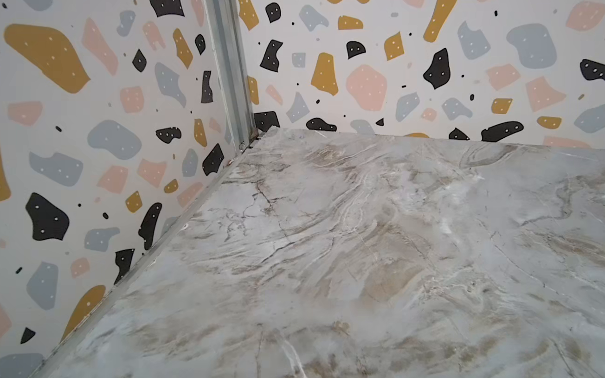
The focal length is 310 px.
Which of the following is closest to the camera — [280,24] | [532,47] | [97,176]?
[97,176]

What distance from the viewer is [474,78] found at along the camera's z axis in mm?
426

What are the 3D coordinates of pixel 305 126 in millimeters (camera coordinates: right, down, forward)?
(3, -92, 529)

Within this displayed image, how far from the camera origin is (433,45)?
423 mm

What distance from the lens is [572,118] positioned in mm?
415

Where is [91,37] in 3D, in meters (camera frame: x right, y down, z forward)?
(-0.197, -0.130, 0.303)

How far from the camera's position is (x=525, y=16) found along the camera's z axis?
1.260 feet

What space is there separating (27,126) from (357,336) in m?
0.301

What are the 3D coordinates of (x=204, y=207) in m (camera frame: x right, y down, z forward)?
(-0.113, 0.021, 0.355)

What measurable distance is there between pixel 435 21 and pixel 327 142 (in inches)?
7.30

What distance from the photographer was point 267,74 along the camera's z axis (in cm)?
50.5

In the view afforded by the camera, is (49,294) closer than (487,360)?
No

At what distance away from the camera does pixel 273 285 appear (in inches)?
10.06

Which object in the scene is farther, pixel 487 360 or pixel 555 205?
pixel 555 205

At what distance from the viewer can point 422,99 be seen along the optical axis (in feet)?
1.497

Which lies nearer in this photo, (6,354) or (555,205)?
(6,354)

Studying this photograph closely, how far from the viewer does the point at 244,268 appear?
10.72 inches

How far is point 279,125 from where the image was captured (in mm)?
541

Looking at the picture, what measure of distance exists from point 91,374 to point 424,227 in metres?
0.295

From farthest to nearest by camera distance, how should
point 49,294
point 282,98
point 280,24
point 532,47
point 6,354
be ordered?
point 282,98, point 280,24, point 532,47, point 49,294, point 6,354

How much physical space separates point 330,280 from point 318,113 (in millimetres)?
312

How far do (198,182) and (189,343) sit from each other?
27.9 cm

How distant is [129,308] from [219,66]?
35.5cm
